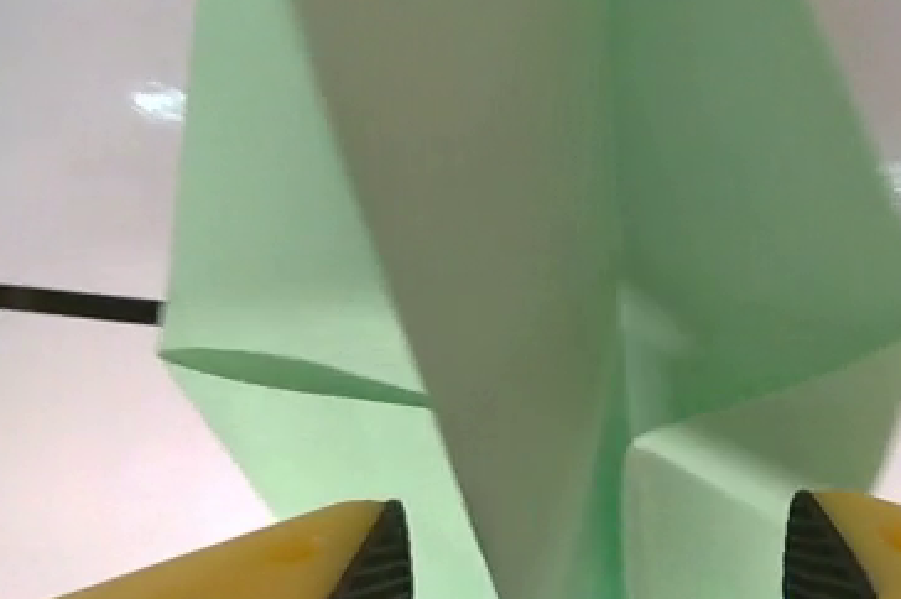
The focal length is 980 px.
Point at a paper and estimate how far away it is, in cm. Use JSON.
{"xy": [454, 127], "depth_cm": 13.3}
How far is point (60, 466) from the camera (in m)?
0.152
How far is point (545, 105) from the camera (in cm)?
13.5
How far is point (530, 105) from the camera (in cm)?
13.5
